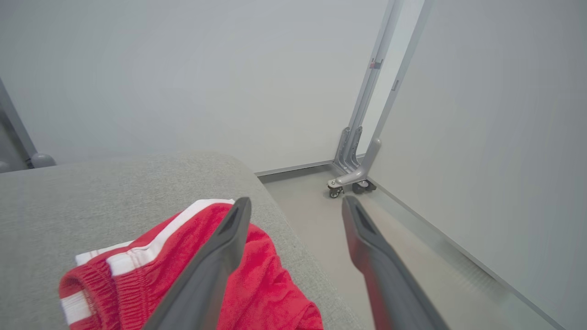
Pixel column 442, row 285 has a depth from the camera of 73cm.
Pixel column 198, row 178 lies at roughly 32cm from the camera.
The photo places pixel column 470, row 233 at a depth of 70cm.
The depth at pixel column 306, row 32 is 63cm.
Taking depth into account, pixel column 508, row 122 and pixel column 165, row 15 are 85cm apart.
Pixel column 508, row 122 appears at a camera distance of 56cm.
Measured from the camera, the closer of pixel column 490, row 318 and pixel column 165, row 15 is pixel column 165, row 15.
